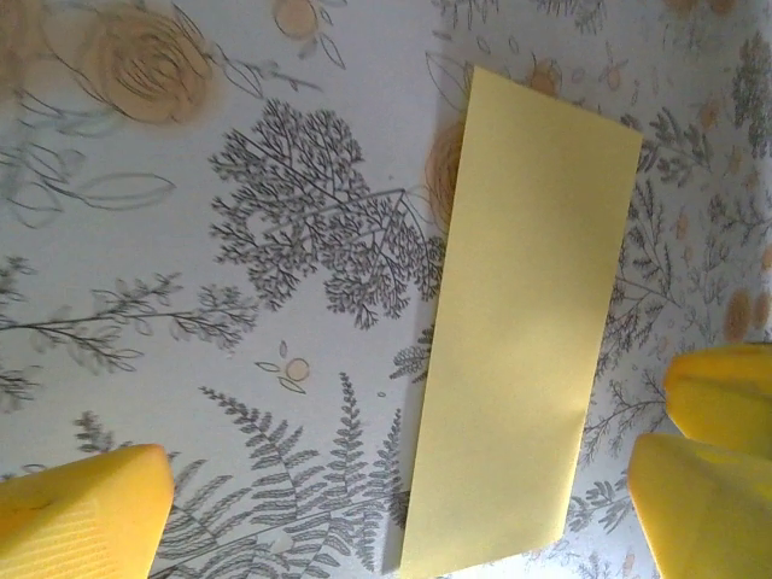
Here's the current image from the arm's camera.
Operator: Give me the side offset to the yellow paper sheet at pixel (548,168), measured from the fingertips. Tell me briefly.
Robot: 0.064 meters to the right, approximately.
Operator: Report the distance the yellow paper sheet at pixel (548,168) lies ahead of the fingertips along the gripper's heading. Tell me briefly.
Robot: About 0.129 meters.
